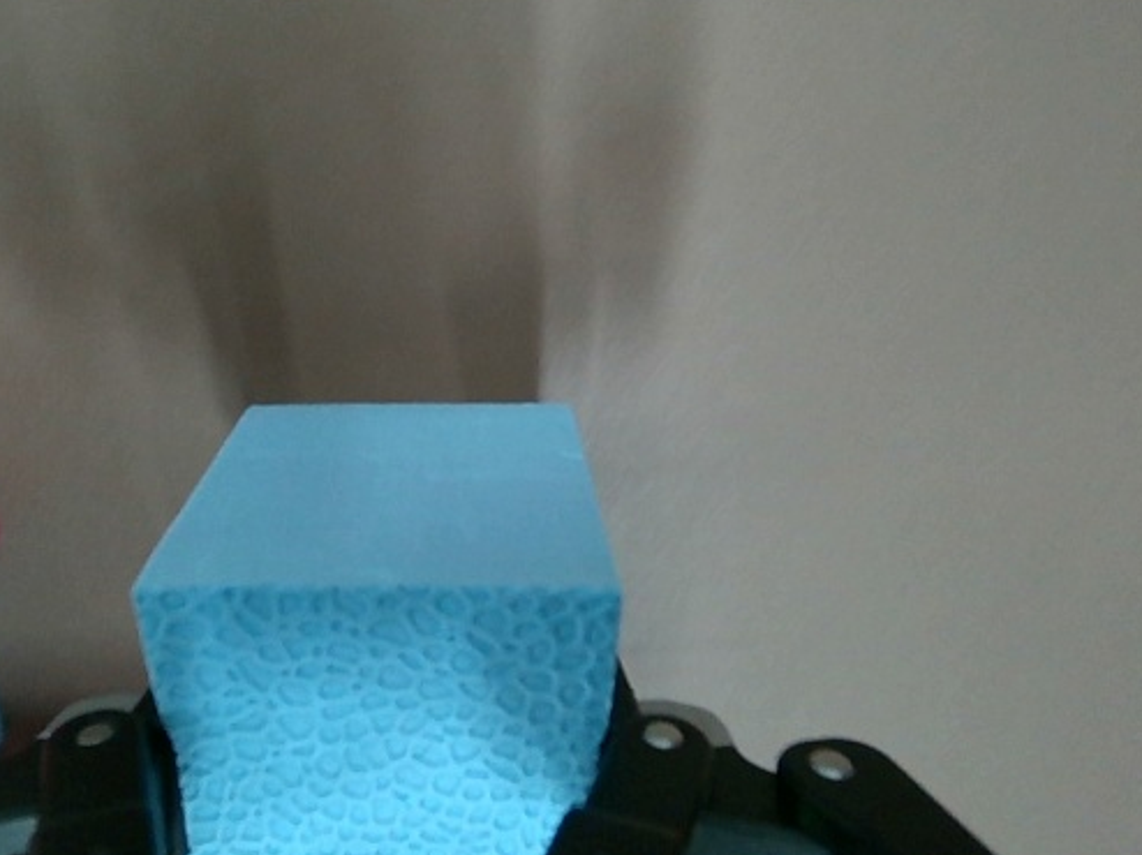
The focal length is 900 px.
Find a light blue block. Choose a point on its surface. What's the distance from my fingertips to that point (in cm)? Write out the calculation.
Where the fingertips would meet: pixel (403, 683), depth ≈ 16.4 cm
Light blue block: pixel (377, 595), depth ≈ 10.8 cm
Ahead = object depth - fingertip depth = 10.8 - 16.4 = -5.6 cm
Right of the fingertips ≈ 0.0 cm
Down from the fingertips ≈ -3.2 cm
Total distance = √(ahead² + right² + down²) = √((-5.6)² + 0.0² + (-3.2)²) = 6.4 cm
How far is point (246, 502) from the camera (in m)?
0.128
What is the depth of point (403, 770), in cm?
11.8
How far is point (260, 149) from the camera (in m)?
0.171
